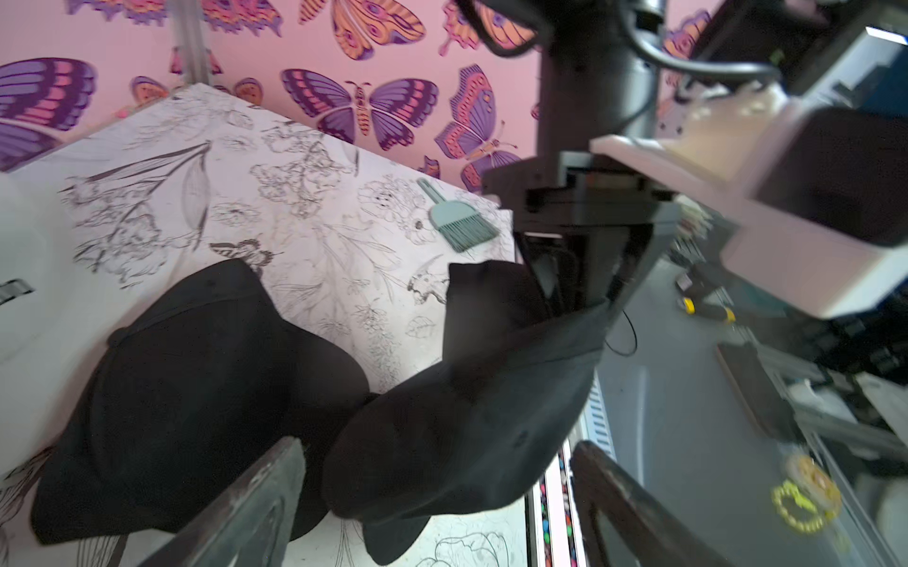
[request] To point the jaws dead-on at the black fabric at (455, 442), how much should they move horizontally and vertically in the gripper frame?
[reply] Right by 0.7 cm / down by 2.8 cm.
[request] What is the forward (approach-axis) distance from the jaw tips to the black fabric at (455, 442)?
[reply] Approx. 2.6 cm.
